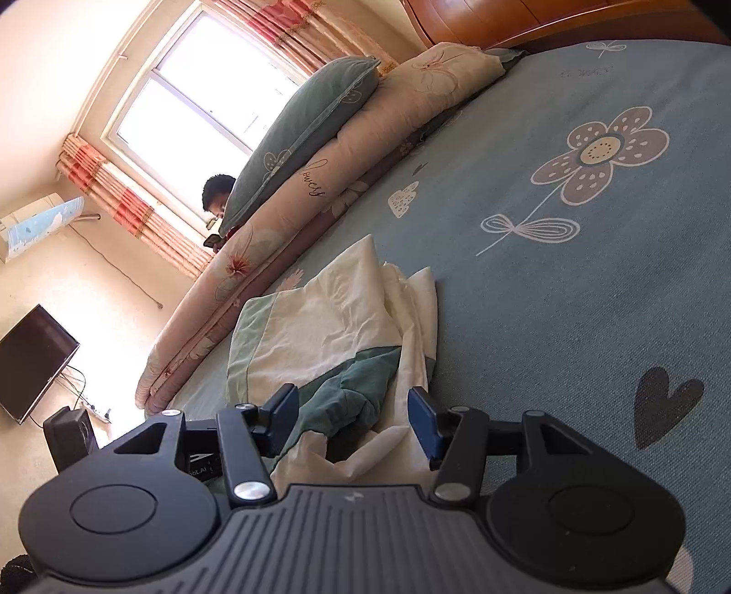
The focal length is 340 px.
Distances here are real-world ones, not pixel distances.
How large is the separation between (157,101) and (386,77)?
7.671 ft

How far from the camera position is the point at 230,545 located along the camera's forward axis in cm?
4.0

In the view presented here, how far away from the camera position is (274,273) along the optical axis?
983 mm

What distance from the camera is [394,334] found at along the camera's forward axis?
0.251m

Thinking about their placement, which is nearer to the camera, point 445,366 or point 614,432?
point 614,432

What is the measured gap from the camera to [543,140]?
0.325m

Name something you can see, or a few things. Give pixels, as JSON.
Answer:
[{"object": "window", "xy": [197, 96]}, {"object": "TV", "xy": [32, 361]}]

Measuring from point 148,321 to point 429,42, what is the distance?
2.598 metres

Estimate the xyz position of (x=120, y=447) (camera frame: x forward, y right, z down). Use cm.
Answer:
(6.2, -5.4, 3.1)

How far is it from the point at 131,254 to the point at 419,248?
9.705 feet

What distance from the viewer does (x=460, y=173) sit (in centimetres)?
44.8

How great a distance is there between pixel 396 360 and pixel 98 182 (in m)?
3.109

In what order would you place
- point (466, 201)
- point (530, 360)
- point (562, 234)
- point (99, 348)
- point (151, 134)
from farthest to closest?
point (151, 134) → point (99, 348) → point (466, 201) → point (562, 234) → point (530, 360)

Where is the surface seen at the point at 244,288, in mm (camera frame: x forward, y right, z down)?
(1015, -334, -81)

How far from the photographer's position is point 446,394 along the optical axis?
224 mm

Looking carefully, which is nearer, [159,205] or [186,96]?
[186,96]

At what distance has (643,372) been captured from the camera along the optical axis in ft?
0.393

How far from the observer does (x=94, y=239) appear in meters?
2.276
